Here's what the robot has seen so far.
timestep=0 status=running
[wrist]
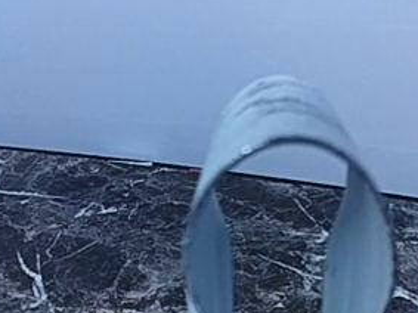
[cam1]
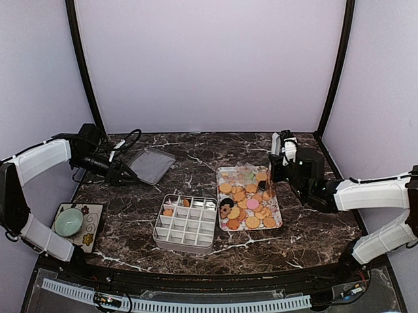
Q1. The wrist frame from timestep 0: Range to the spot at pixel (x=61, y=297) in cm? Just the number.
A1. 39.6

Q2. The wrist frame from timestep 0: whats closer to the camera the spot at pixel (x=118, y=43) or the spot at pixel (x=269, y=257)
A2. spot at pixel (x=269, y=257)

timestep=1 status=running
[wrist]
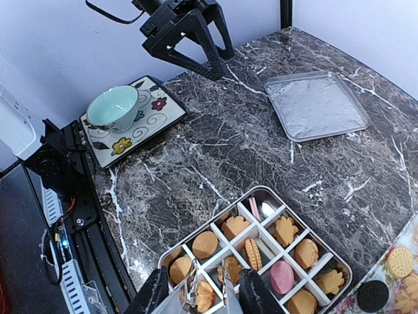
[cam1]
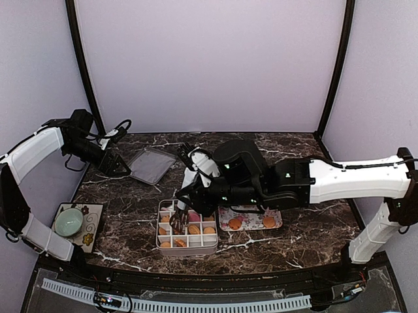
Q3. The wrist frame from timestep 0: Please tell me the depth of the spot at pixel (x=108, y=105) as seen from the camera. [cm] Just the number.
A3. 58.9

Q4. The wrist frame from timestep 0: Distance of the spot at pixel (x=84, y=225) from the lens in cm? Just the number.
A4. 48.0

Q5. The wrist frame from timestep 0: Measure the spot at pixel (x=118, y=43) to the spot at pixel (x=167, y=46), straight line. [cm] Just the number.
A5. 5.8

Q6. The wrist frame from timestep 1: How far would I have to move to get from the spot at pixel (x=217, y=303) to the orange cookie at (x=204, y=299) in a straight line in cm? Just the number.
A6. 1.7

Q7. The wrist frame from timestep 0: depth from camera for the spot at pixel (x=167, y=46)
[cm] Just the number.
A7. 52.6

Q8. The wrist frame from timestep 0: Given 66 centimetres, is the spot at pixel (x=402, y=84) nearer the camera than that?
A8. Yes.

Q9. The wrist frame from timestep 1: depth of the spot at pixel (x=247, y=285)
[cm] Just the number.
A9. 8.1

